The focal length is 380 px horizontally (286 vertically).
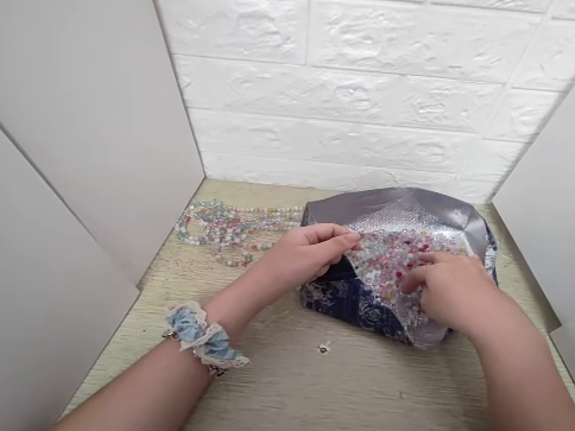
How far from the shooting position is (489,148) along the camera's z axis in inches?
16.56

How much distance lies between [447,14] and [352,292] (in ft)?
1.08

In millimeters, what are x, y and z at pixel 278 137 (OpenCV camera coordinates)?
(-9, -124, 456)

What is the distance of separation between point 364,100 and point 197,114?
0.19 meters

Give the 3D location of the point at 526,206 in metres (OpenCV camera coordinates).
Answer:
(0.261, -0.013, 0.389)

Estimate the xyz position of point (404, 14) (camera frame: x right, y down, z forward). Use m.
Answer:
(0.100, -0.228, 0.313)

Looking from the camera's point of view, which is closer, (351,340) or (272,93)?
(351,340)

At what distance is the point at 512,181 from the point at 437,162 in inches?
3.61

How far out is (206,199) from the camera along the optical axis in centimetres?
49.8

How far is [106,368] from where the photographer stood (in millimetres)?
324

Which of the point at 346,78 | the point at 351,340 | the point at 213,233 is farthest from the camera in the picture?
the point at 213,233

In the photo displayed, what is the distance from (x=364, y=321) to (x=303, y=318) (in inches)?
2.22

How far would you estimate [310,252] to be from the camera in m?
0.30

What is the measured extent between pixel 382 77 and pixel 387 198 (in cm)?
16.7

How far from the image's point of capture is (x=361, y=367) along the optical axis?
319mm

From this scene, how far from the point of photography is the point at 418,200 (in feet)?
1.42

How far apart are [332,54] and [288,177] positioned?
8.26 inches

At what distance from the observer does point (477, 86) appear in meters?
0.36

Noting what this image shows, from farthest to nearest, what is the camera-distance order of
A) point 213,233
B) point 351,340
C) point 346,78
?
point 213,233
point 346,78
point 351,340

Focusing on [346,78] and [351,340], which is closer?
[351,340]

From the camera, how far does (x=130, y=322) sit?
35.6cm

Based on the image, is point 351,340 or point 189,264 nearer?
point 351,340

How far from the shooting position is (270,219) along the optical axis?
45.8 centimetres
